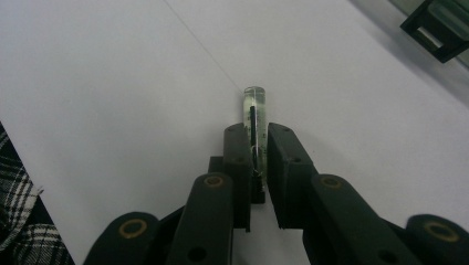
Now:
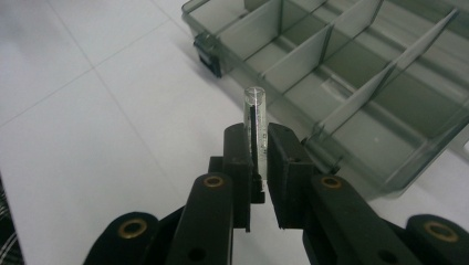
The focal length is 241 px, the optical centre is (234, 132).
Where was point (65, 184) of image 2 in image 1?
[63, 63]
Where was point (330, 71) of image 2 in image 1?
out of view
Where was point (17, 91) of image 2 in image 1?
out of view
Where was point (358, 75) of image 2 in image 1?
out of view
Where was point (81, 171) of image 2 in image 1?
[83, 46]
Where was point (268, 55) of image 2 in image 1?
out of view
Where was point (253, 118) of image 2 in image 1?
moved
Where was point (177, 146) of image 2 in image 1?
[222, 15]
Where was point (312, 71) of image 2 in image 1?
out of view
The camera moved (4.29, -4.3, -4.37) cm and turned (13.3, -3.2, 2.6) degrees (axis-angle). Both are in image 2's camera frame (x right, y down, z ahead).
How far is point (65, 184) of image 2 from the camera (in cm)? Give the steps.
In image 1: (63, 63)
Lens distortion: small
With the camera's turn undone = (63, 63) rotated by (-13.3, 3.2, -2.6) degrees = (86, 129)
Parallax in y = 129 − 184 = -55 px
Pixels from centre = 129 − 132 = -3 px
Depth = (focal length × move down − pixels from centre × move ahead) / parallax = (241 × (-4.3) − (-3) × (-4.37)) / (-55) = (-1036.3 − 13.11) / (-55) = -1049.41 / (-55) = 19.1 cm
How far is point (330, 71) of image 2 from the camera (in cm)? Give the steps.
In image 1: out of view, so can't triangulate
Depth ≈ 19.4 cm
